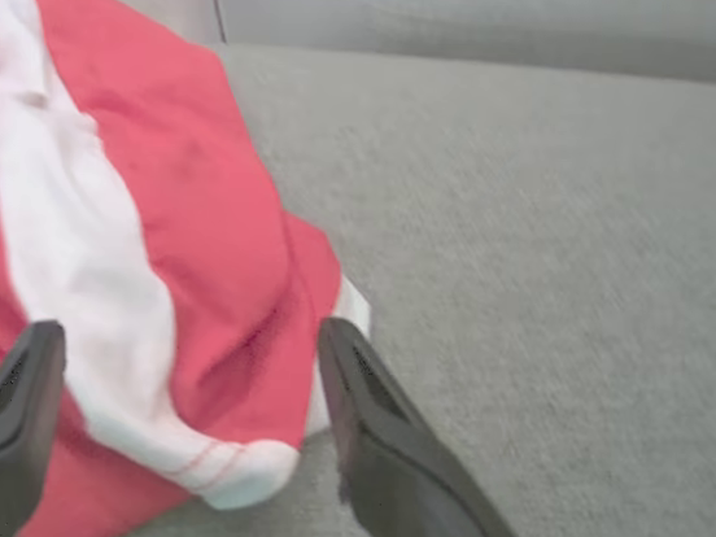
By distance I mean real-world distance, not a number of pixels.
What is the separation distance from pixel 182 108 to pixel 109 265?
0.11m

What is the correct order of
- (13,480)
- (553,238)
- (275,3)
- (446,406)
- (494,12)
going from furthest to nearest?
1. (275,3)
2. (494,12)
3. (553,238)
4. (446,406)
5. (13,480)

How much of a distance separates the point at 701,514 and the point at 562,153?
168 mm

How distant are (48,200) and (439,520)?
0.403ft

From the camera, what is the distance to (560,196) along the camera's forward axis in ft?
0.90

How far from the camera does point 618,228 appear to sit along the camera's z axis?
0.27 meters

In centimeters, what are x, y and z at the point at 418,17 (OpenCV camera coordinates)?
(4.6, -20.7, 55.9)

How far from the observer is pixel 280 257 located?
0.572ft

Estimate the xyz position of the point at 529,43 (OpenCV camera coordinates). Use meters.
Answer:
(0.138, -0.188, 0.587)

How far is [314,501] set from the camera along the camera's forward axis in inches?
5.95

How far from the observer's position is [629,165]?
309 mm

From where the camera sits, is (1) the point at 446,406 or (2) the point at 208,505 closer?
(2) the point at 208,505

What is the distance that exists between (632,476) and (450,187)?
122 millimetres

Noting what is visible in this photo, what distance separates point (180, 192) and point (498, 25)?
469 millimetres

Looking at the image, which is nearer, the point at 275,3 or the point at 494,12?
the point at 494,12

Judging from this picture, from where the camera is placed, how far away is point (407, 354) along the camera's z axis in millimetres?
191

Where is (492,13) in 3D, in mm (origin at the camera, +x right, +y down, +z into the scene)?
(107, -212, 578)

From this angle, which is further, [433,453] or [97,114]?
[97,114]

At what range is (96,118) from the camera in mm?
202

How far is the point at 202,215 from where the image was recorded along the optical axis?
17.1 centimetres

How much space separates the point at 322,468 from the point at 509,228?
127 millimetres

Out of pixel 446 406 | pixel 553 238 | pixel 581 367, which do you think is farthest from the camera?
pixel 553 238

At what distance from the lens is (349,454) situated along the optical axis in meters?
0.09
